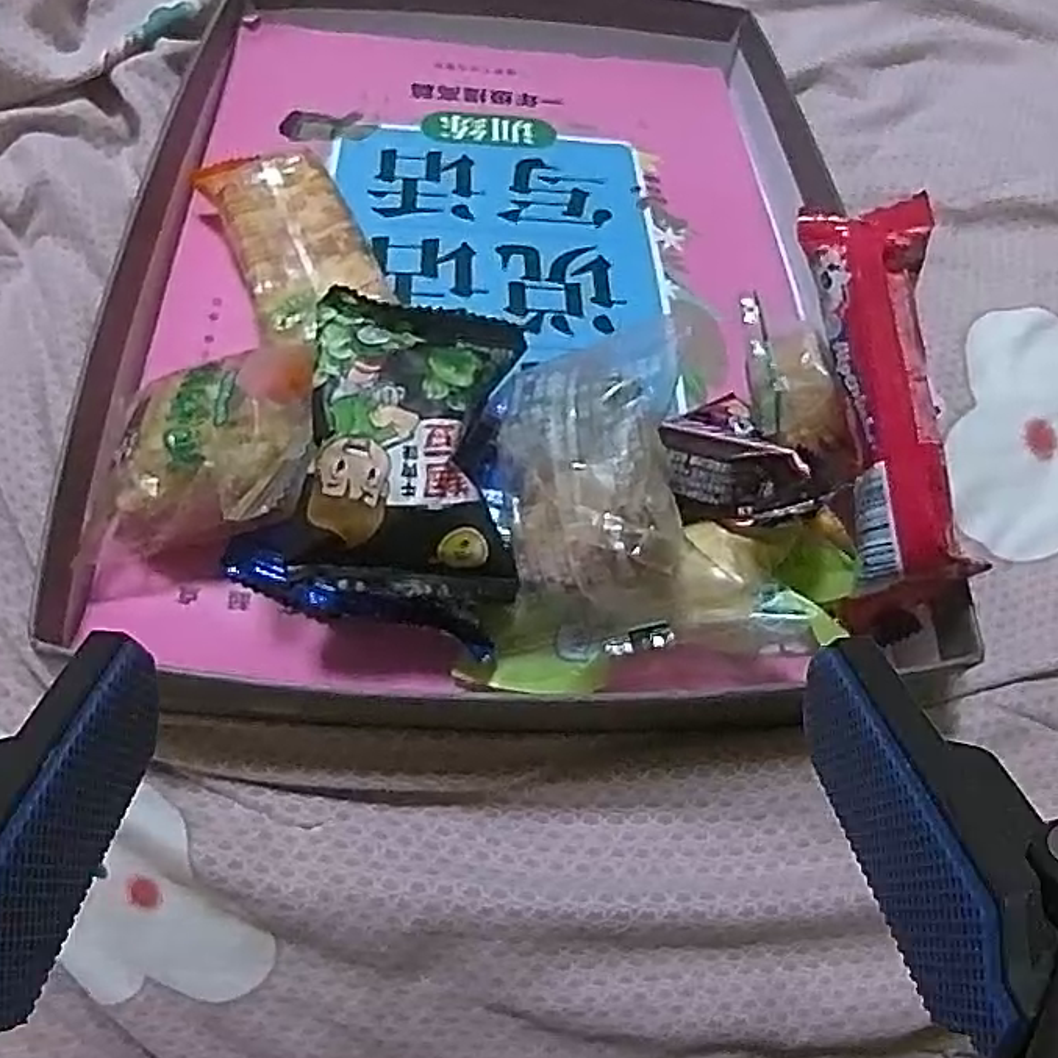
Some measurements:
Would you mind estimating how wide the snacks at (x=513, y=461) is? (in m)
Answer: approx. 0.037 m
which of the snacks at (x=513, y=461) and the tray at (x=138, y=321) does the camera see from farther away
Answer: the tray
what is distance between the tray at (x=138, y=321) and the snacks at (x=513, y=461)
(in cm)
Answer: approx. 12.4 cm
